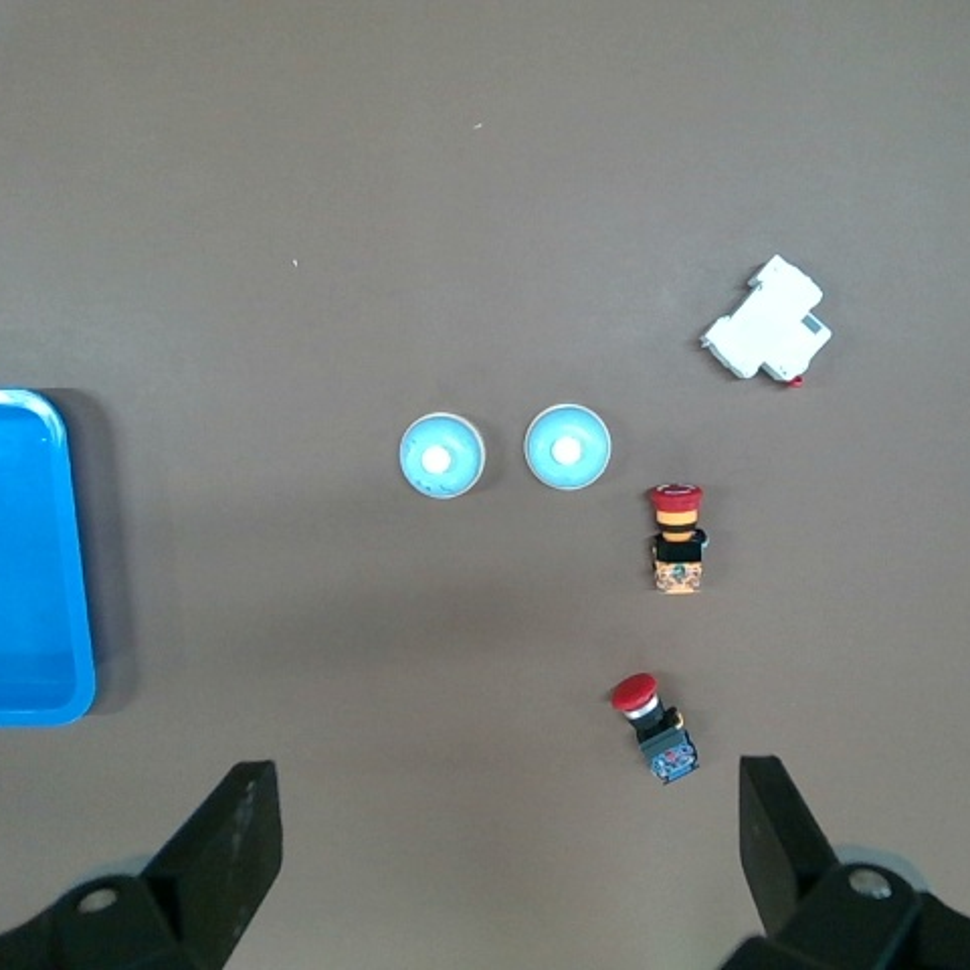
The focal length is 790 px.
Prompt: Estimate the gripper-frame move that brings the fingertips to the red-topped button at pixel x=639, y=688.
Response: Right by 0.074 metres, down by 0.140 metres, forward by 0.414 metres

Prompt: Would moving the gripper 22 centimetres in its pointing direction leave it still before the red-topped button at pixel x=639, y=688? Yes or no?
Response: Yes

